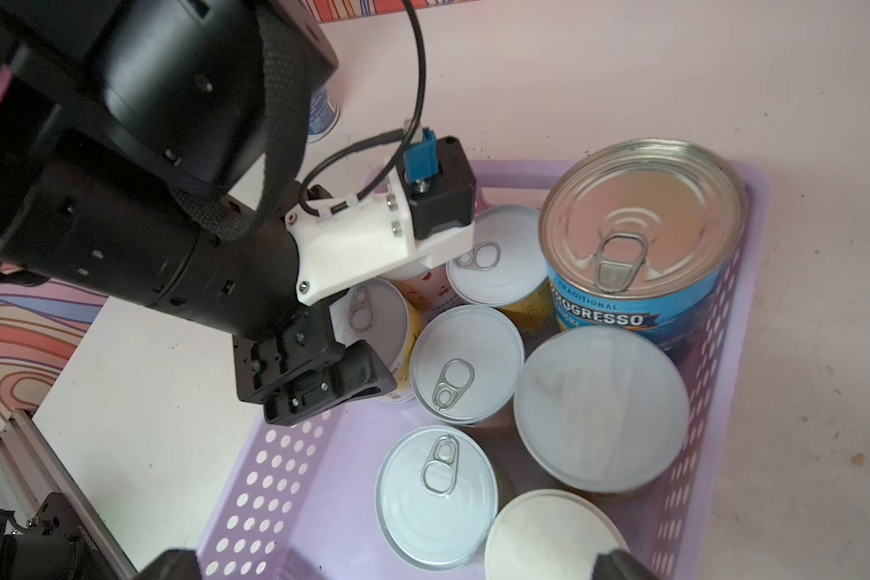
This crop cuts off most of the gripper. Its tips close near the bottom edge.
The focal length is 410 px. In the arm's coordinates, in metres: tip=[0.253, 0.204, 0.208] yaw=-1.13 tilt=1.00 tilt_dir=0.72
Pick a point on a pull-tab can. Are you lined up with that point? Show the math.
Pull-tab can: at (435, 496)
Where the gripper would land if it went straight down: (505, 574)
Offset right in the image ~ -0.040 m
Offset up in the image ~ 0.038 m
Image right, in the arm's axes = (cos(yaw), sin(yaw)) = (cos(-1.13), sin(-1.13)) = (0.427, -0.904)
Image up, in the arm's axes = (-sin(yaw), cos(yaw)) = (0.904, 0.427)
Move = offset right * image right + offset up * image up = -0.040 * (0.427, -0.904) + 0.038 * (0.904, 0.427) = (0.017, 0.052) m
Goal = tip + move = (0.253, 0.204) + (0.017, 0.052) = (0.270, 0.256) m
Distance to move = sqrt(0.017**2 + 0.052**2) = 0.055 m
Lined up (within 0.02 m)? 0.055 >= 0.02, so no
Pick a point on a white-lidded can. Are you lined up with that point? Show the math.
White-lidded can: at (552, 573)
Where the gripper would land if it went straight down: (505, 574)
Offset right in the image ~ 0.022 m
Offset up in the image ~ 0.001 m
Image right, in the arm's axes = (cos(yaw), sin(yaw)) = (cos(-1.13), sin(-1.13)) = (0.427, -0.904)
Image up, in the arm's axes = (-sin(yaw), cos(yaw)) = (0.904, 0.427)
Move = offset right * image right + offset up * image up = 0.022 * (0.427, -0.904) + 0.001 * (0.904, 0.427) = (0.010, -0.019) m
Goal = tip + move = (0.253, 0.204) + (0.010, -0.019) = (0.263, 0.185) m
Distance to move = sqrt(0.010**2 + (-0.019)**2) = 0.021 m
Lined up (within 0.02 m)? 0.021 >= 0.02, so no
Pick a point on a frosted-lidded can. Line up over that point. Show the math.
Frosted-lidded can: at (602, 408)
Where the gripper would land if it went straight down: (505, 574)
Offset right in the image ~ 0.057 m
Offset up in the image ~ 0.066 m
Image right, in the arm's axes = (cos(yaw), sin(yaw)) = (cos(-1.13), sin(-1.13)) = (0.427, -0.904)
Image up, in the arm's axes = (-sin(yaw), cos(yaw)) = (0.904, 0.427)
Move = offset right * image right + offset up * image up = 0.057 * (0.427, -0.904) + 0.066 * (0.904, 0.427) = (0.084, -0.023) m
Goal = tip + move = (0.253, 0.204) + (0.084, -0.023) = (0.337, 0.181) m
Distance to move = sqrt(0.084**2 + (-0.023)**2) = 0.087 m
Lined up already (within 0.02 m)? 0.087 >= 0.02, so no
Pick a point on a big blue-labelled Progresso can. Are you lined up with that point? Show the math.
Big blue-labelled Progresso can: at (640, 232)
Where the gripper would land if it went straight down: (505, 574)
Offset right in the image ~ 0.088 m
Offset up in the image ~ 0.137 m
Image right, in the arm's axes = (cos(yaw), sin(yaw)) = (cos(-1.13), sin(-1.13)) = (0.427, -0.904)
Image up, in the arm's axes = (-sin(yaw), cos(yaw)) = (0.904, 0.427)
Move = offset right * image right + offset up * image up = 0.088 * (0.427, -0.904) + 0.137 * (0.904, 0.427) = (0.161, -0.021) m
Goal = tip + move = (0.253, 0.204) + (0.161, -0.021) = (0.414, 0.183) m
Distance to move = sqrt(0.161**2 + (-0.021)**2) = 0.162 m
Lined up (within 0.02 m)? 0.162 >= 0.02, so no
